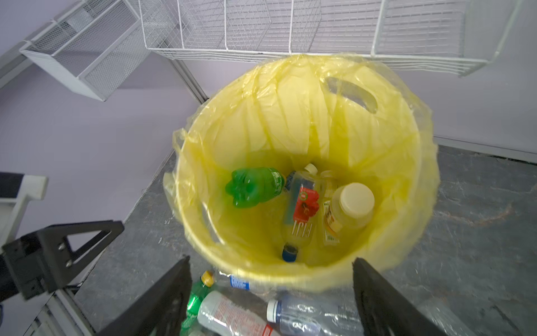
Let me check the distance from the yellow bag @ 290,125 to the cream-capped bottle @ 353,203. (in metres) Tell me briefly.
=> 0.182 m
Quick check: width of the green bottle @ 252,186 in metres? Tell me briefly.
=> 0.063 m or so.
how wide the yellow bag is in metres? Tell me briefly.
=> About 0.267 m, judging by the image.
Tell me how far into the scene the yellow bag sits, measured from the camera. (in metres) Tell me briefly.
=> It's about 0.364 m away.
